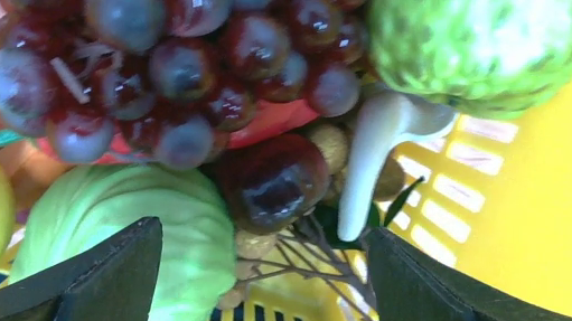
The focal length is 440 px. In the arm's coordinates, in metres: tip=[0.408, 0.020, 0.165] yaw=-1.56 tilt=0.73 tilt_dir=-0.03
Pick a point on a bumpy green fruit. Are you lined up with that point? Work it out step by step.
Bumpy green fruit: at (486, 9)
Where the gripper would land if it went straight down: (261, 208)
Gap right in the image: about 0.067 m
Gap up in the image: about 0.072 m
Image right, in the arm's axes = (cos(yaw), sin(yaw)) = (cos(-1.56), sin(-1.56)) = (0.011, -1.000)
Image up, in the arm's axes = (-sin(yaw), cos(yaw)) = (1.000, 0.011)
Move = gap right * image right + gap up * image up = 0.067 * (0.011, -1.000) + 0.072 * (1.000, 0.011) = (0.073, -0.066) m
New position = tip + move = (0.408, 0.020) + (0.073, -0.066) = (0.481, -0.046) m
Length of the move = sqrt(0.073^2 + (-0.066)^2) = 0.098 m
Lined up (within 0.02 m)? 0.098 >= 0.02, so no
